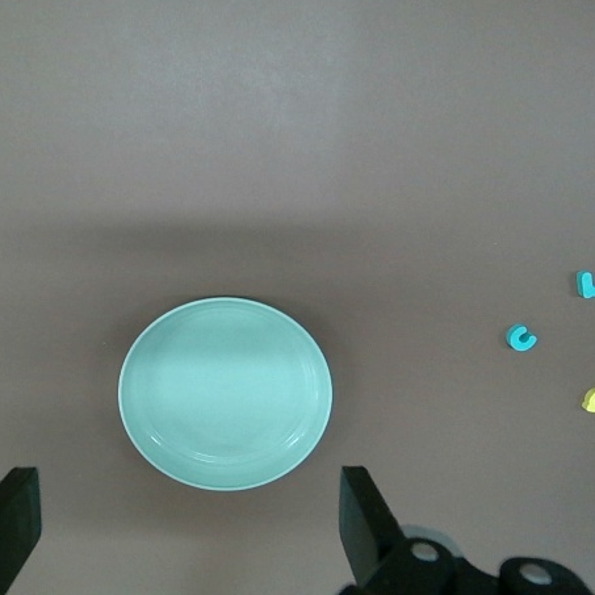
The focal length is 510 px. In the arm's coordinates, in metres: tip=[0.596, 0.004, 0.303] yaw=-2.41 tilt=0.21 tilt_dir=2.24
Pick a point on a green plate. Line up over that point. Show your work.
Green plate: at (226, 392)
Going straight down, the gripper lands at: (215, 254)
Offset right in the picture ≈ 0.007 m
Offset up in the picture ≈ -0.136 m
Picture right, in the arm's axes = (cos(yaw), sin(yaw)) = (cos(-2.41), sin(-2.41)) = (-0.744, -0.668)
Picture up, in the arm's axes = (-sin(yaw), cos(yaw)) = (0.668, -0.744)
Move = offset right × picture right + offset up × picture up = 0.007 × (-0.744, -0.668) + (-0.136) × (0.668, -0.744) = (-0.096, 0.097) m
Target = tip + move = (0.596, 0.004) + (-0.096, 0.097) = (0.500, 0.101) m
Distance to move = √((-0.096)² + 0.097²) = 0.136 m
Lined up already (within 0.02 m)? 0.136 ≥ 0.02, so no
